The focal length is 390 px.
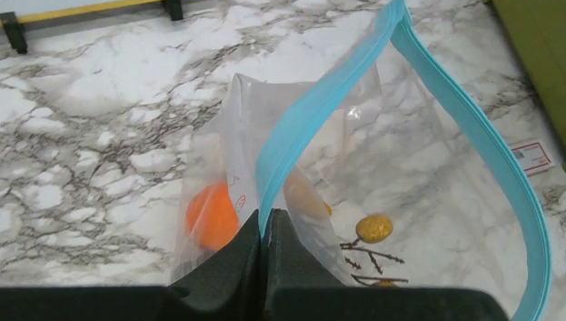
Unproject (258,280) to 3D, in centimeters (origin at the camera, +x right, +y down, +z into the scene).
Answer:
(-0.5, 2.5, 8.2)

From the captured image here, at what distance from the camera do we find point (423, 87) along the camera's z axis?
45.1 centimetres

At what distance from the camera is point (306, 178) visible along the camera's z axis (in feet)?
1.242

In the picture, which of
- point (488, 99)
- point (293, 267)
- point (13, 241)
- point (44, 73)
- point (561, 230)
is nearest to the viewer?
point (293, 267)

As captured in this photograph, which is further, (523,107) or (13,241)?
(523,107)

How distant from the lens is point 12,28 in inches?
13.64

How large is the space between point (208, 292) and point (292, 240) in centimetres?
3.9

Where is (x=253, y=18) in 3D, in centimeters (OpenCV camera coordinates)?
(-3.3, -15.8, 44.2)

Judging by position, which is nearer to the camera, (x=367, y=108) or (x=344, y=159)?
(x=344, y=159)

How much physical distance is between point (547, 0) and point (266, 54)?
311mm

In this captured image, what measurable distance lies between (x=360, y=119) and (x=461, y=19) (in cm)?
22.0

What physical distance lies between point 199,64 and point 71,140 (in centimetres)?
14.2

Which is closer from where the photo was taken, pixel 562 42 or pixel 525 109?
pixel 562 42

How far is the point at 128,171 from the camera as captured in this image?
351mm

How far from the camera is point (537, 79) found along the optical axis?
0.455 meters

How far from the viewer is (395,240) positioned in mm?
373

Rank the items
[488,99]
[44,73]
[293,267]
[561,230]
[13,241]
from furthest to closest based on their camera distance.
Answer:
[488,99] > [561,230] > [44,73] > [13,241] > [293,267]

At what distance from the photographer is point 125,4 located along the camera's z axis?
38.6 centimetres

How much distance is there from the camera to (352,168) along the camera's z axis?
39.4 centimetres

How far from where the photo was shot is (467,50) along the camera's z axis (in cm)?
48.7

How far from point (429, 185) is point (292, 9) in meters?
0.250

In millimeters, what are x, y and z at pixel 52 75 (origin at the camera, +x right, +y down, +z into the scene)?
(-217, -80, 372)

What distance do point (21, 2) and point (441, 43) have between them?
447mm
